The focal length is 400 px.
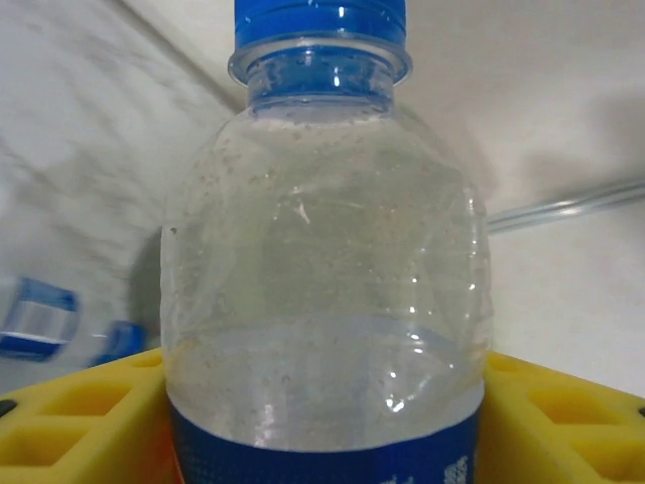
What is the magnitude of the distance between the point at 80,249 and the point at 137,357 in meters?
0.33

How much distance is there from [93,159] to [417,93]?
438 millimetres

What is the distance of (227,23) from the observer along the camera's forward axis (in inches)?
19.63

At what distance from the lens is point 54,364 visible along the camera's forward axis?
1.062 feet

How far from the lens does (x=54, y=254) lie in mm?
342

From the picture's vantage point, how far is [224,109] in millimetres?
570

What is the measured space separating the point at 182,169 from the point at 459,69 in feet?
1.28

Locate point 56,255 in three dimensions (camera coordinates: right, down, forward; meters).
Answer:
(-0.233, 0.013, 0.344)

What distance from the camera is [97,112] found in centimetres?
40.6

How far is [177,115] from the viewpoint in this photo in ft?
1.62

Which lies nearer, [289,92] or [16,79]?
[289,92]

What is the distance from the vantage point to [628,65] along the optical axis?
20.25 inches

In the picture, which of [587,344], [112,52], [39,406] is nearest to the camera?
[39,406]

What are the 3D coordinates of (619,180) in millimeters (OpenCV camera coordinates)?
(568, -113, 744)

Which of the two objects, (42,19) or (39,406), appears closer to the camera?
(39,406)

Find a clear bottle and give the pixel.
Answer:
[323, 253]

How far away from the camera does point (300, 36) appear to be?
79 millimetres

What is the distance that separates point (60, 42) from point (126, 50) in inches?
2.93
